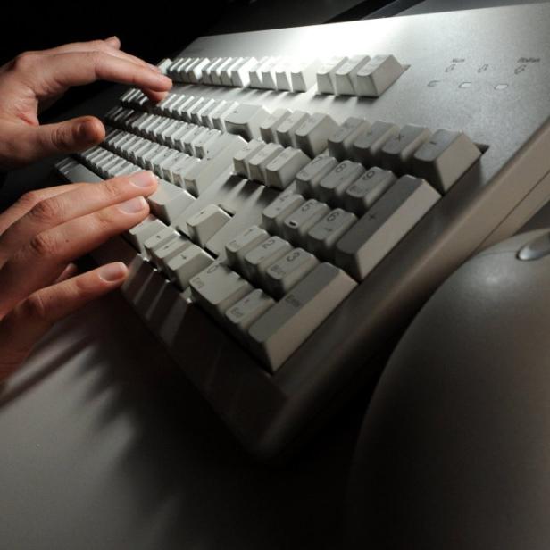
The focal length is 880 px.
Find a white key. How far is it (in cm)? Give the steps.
Pixel: (298, 314)
Edges: (257, 355), (342, 270)
Size in pixels = √((342 - 257)² + (355 - 270)²) = 120 px
Physical size ≈ 3.0 cm
Depth = focal length · physical size / size in pixels = 880 · 3.0 / 120 = 22.0 cm
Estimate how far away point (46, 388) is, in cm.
27.5
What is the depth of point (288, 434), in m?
0.216
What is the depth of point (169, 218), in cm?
28.9
